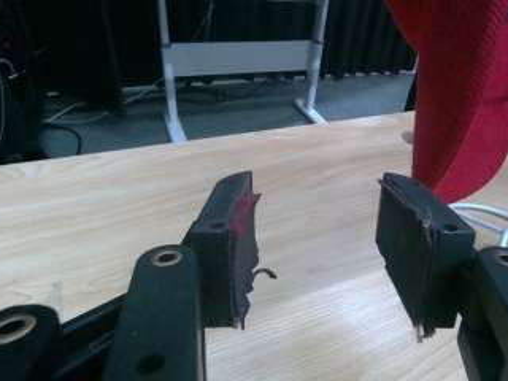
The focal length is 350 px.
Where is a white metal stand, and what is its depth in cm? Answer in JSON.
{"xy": [191, 59], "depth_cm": 154.1}
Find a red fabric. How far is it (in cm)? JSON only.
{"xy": [462, 34], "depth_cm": 10.6}
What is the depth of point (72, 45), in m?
1.40
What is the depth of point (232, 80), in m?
2.18
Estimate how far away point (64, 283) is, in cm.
26.2
